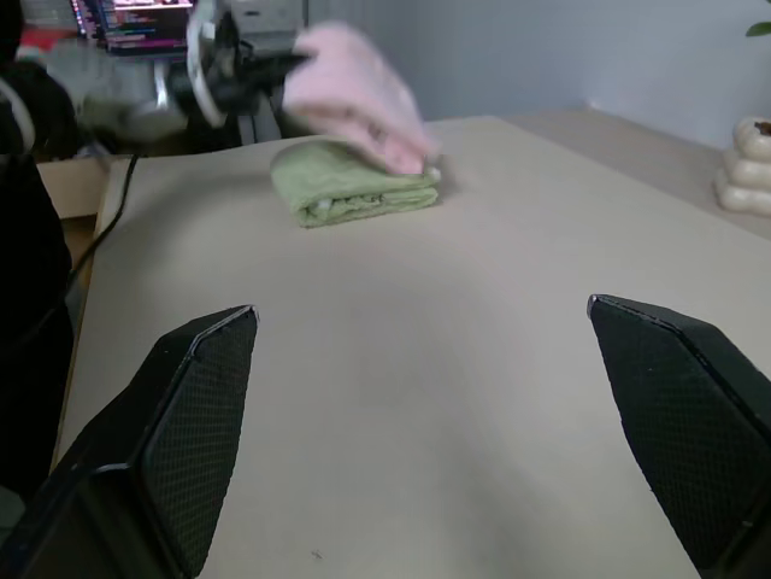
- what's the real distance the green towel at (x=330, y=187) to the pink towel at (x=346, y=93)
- 89 mm
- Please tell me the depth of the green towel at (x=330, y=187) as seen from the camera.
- 472 mm
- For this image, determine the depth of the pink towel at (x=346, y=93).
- 442 mm
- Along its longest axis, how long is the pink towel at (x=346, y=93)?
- 157 mm
